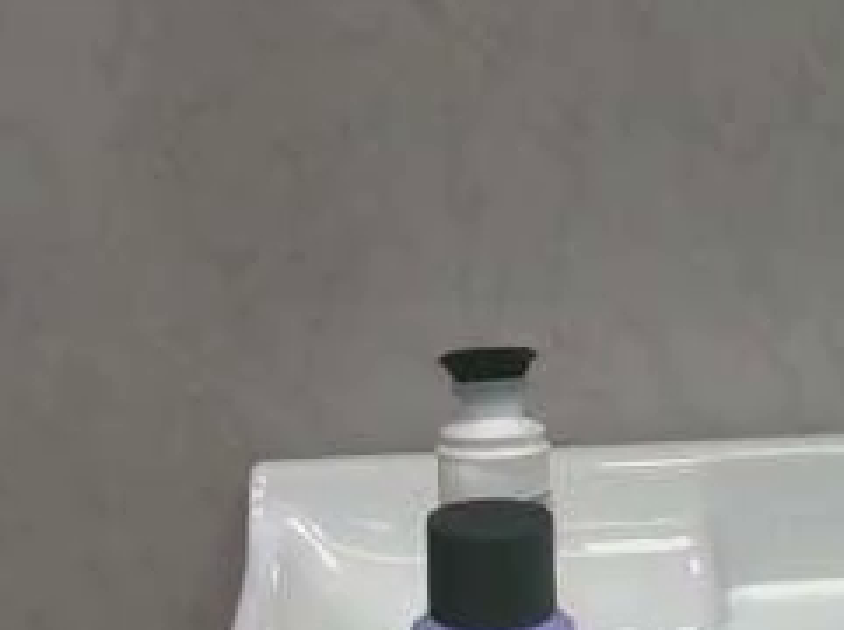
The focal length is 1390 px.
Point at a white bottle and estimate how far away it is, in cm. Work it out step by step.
Pixel: (495, 453)
Endpoints: (446, 425), (541, 425)
Size in the image = 541 - 446 = 95 px
True size ~ 3.2 cm
Distance = focal length * true size / size in the image = 1390 * 3.2 / 95 = 46.8 cm
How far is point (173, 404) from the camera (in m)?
0.65
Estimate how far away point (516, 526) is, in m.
0.36
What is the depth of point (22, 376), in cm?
64.3
